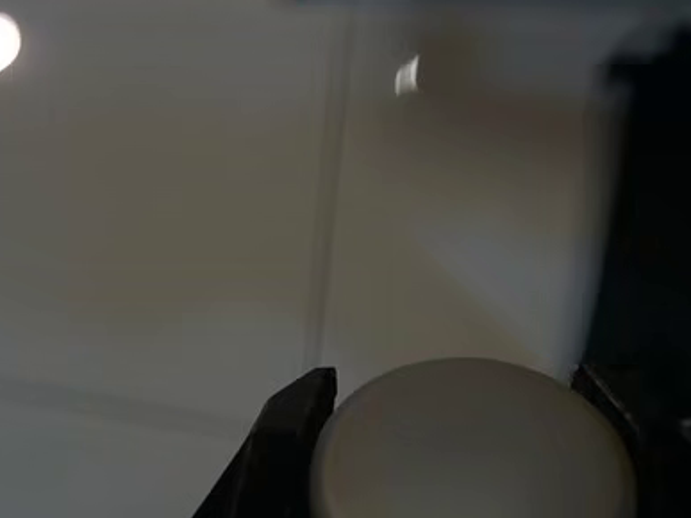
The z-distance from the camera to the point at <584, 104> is 22.5in.
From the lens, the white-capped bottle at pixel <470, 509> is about 2.8in away.
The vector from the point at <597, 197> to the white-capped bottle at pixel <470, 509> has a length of 21.5in.
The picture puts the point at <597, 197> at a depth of 22.7in.
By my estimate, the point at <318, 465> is 3.2in from the camera.
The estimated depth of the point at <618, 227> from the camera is 22.7in.
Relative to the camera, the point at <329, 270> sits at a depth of 24.7in.
